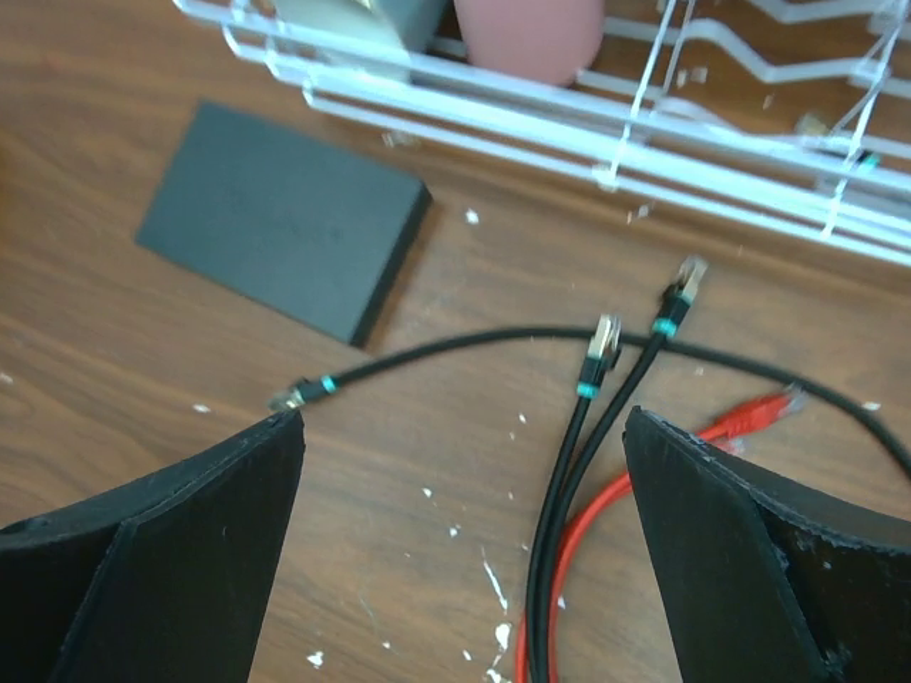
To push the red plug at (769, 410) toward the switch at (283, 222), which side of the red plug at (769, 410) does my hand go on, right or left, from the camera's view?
right
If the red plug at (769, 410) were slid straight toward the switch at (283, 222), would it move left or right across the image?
left
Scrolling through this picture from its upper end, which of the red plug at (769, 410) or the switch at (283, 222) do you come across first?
the switch
